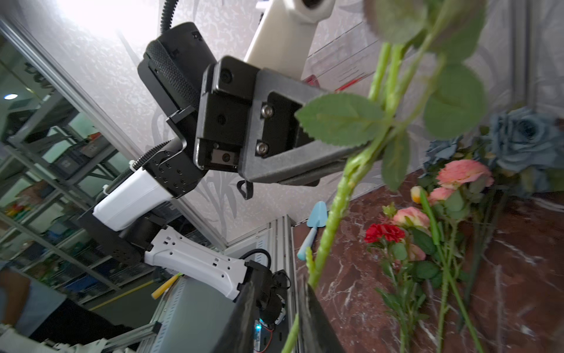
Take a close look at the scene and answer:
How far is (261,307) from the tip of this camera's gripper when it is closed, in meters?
0.396

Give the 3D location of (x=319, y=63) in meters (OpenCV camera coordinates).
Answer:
(0.114, -0.274, 0.508)

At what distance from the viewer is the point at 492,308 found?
0.306 metres

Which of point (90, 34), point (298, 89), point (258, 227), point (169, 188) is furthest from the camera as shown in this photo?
point (258, 227)

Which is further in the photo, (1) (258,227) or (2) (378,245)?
(1) (258,227)

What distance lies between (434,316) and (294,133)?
0.411 m

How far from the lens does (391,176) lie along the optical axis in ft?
0.288

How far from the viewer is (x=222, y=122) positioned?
12.7cm

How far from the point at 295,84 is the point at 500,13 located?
68.6 cm

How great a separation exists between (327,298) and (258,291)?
16.2 centimetres

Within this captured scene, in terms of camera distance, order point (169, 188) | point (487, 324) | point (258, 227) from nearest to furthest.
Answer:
point (169, 188), point (487, 324), point (258, 227)

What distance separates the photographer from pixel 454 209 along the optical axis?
0.388 m

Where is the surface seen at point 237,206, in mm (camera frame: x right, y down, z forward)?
(-144, 100, 749)

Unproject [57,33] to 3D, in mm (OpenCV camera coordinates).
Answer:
(-544, -335, 493)

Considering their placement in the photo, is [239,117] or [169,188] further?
[169,188]

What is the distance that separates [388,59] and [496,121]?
454 mm

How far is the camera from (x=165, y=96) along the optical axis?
0.195 metres

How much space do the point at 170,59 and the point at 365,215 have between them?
555 millimetres

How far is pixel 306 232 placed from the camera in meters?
0.636

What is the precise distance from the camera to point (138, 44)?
50.1cm

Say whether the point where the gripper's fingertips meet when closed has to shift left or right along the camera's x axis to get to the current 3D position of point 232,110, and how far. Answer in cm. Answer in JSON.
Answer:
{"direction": "left", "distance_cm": 2.9}

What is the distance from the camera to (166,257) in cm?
37.4

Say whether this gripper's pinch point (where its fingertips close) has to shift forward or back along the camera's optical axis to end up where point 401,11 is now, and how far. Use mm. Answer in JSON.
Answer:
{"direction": "back", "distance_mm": 36}

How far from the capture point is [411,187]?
1.781ft

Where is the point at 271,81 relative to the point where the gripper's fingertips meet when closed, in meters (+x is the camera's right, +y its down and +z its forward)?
(-0.003, -0.103, 0.021)

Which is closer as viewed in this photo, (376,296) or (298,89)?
(298,89)

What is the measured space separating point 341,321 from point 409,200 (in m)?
0.327
